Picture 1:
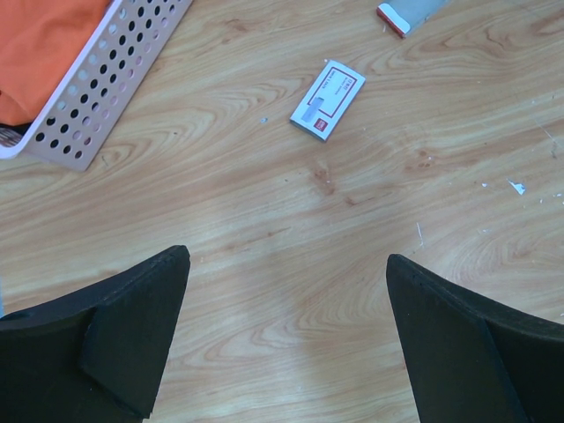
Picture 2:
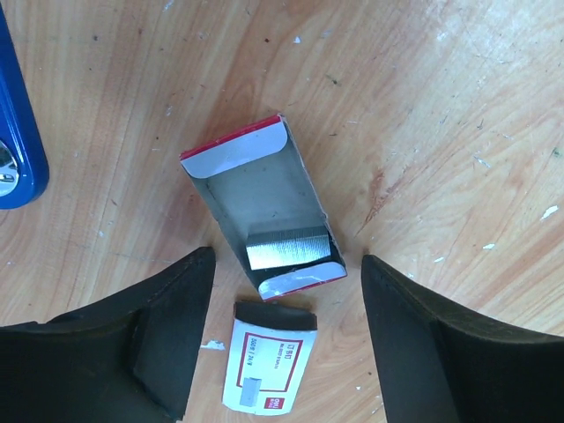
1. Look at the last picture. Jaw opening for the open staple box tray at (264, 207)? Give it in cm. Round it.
4 cm.
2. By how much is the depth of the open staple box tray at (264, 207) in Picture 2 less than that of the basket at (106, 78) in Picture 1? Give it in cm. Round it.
16 cm.
